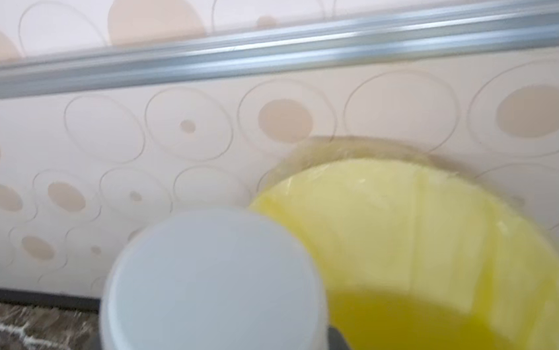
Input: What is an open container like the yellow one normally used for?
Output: Holding things
Input: Distance of the white cap at (211, 298) relative to point (439, 35)? Report lengths in mm.
Output: 332mm
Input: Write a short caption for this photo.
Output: White-topped object and yellow container by a patterned wall
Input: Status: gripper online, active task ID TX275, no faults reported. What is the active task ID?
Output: TX275
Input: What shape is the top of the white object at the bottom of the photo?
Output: Round
